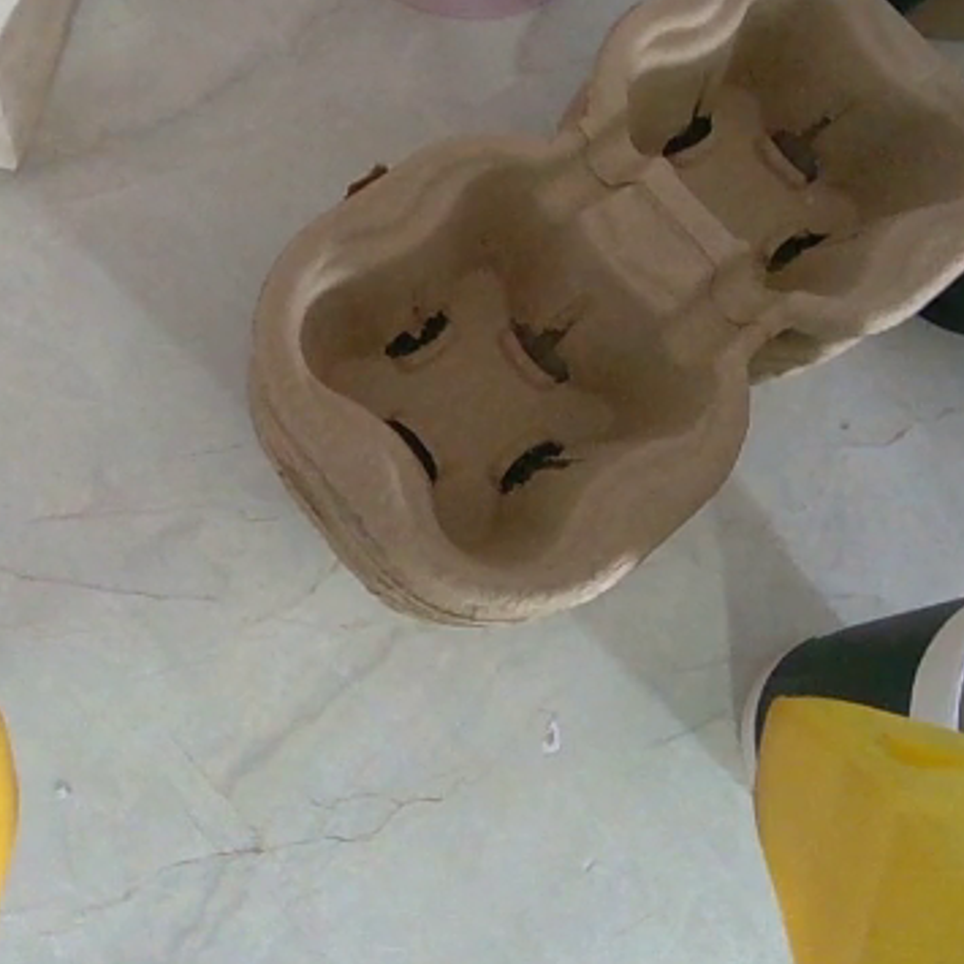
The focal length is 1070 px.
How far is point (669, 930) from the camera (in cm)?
29.8
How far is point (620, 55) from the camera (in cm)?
28.5
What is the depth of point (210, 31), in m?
0.36
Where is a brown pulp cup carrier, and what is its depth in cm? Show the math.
Position in the image: (609, 272)
Edge pixels: (488, 136), (747, 425)
Span in the image = sqrt((747 - 488)**2 + (425 - 136)**2) = 388 px
Real span ~ 9.6 cm
Depth = focal length * real span / span in the image = 1070 * 9.6 / 388 = 26.5 cm
